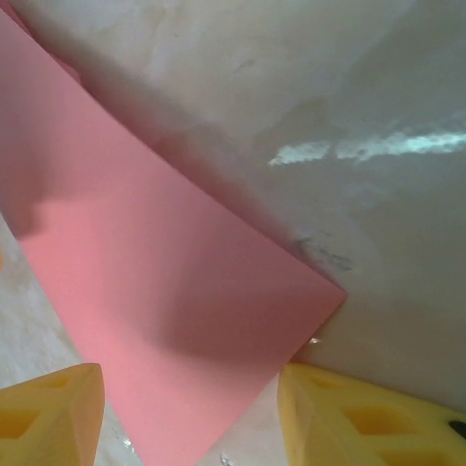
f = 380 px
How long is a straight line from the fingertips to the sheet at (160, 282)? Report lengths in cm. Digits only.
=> 3.1
